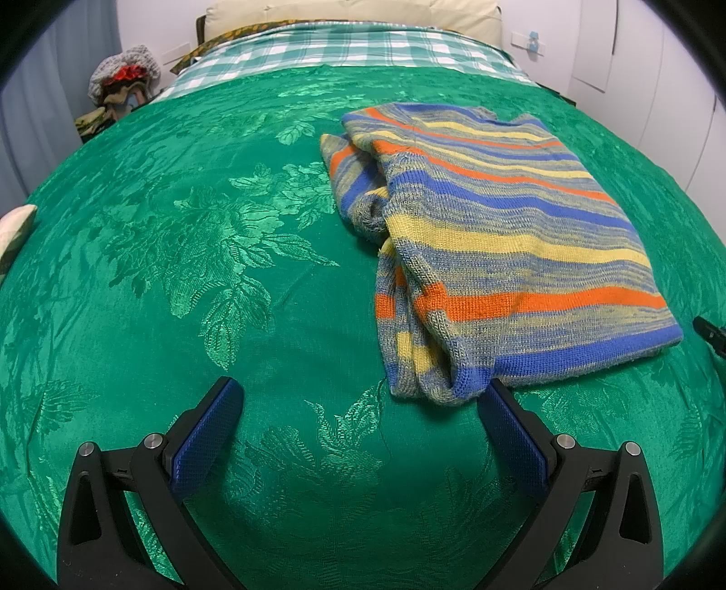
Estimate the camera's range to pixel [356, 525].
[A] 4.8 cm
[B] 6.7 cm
B
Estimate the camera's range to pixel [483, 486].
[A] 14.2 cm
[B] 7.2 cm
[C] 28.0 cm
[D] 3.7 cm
B
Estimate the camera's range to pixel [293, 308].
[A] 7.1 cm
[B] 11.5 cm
B
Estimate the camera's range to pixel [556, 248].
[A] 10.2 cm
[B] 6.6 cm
A
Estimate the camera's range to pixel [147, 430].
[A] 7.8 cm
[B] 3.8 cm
A
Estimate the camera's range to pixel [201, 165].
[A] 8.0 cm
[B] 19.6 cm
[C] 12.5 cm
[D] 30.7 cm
B
